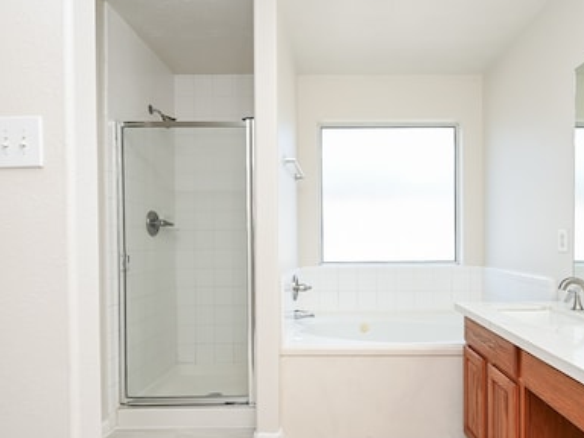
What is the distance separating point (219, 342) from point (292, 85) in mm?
1913

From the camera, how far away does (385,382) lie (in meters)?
2.24

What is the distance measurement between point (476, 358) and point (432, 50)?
6.98 feet

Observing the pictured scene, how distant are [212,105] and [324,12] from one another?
1.39 m

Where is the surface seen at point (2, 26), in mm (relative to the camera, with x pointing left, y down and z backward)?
(721, -479, -1229)

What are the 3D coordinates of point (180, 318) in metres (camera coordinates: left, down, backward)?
(0.80, 0.74, -3.25)

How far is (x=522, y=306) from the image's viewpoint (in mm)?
1963

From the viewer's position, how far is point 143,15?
111 inches

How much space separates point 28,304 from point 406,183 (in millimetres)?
2961

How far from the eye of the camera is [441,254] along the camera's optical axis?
3502 mm

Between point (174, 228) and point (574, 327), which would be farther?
point (174, 228)

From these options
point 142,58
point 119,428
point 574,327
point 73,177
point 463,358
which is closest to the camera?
point 73,177

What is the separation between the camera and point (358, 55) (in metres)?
3.15

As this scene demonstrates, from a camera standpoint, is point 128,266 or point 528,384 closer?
point 528,384

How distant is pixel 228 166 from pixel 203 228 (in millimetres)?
506

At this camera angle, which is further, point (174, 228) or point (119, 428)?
point (174, 228)

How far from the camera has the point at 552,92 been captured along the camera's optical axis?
224 centimetres

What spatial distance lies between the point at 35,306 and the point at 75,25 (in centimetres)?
73

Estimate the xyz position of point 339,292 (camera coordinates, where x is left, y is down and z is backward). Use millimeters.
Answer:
(-399, 602, -3445)

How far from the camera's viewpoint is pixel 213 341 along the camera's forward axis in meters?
3.11

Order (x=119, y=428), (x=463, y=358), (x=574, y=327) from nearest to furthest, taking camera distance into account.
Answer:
1. (x=574, y=327)
2. (x=463, y=358)
3. (x=119, y=428)

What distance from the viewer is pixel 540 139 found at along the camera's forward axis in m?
2.37

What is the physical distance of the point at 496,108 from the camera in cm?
310
